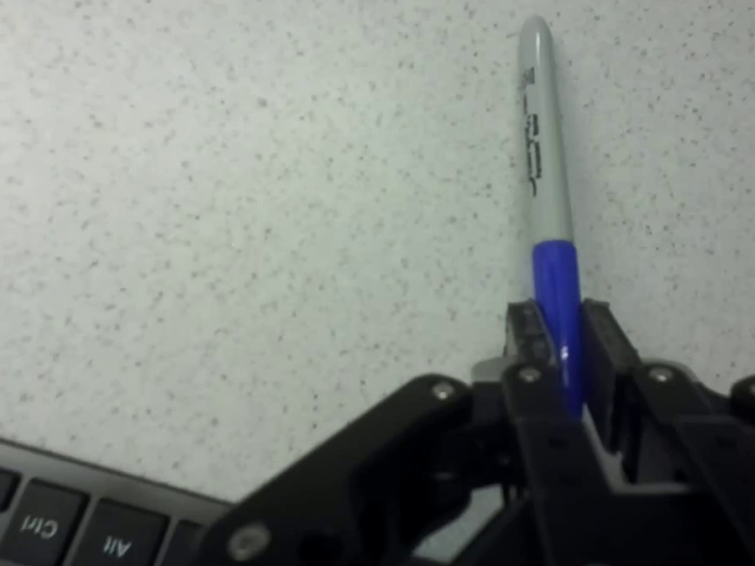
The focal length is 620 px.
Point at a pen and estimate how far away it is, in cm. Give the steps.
Pixel: (554, 260)
Edges: (530, 219), (570, 215)
Size in pixels = sqrt((570 - 530)^2 + (219 - 215)^2) = 40 px
True size: about 1.2 cm
Distance = focal length * true size / size in pixels = 620 * 1.2 / 40 = 18.6 cm
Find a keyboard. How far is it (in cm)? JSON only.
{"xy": [13, 508], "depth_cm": 16.5}
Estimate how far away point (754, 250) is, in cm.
21.9
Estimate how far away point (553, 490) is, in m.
0.09
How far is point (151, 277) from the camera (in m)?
0.18
